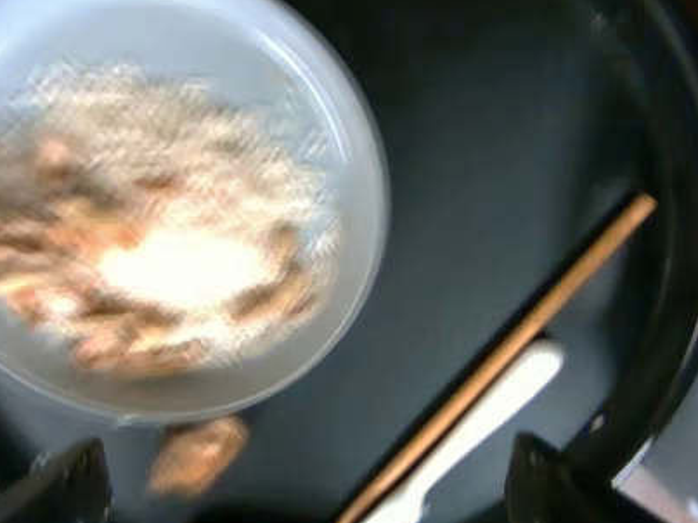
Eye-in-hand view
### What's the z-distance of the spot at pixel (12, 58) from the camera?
20.0 centimetres.

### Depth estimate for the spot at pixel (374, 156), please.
22.2 centimetres.

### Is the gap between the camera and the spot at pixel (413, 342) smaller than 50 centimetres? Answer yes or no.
Yes.

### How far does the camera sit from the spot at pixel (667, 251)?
26.3 centimetres.

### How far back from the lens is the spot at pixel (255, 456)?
28.4 centimetres.

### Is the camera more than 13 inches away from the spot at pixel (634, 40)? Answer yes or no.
No.

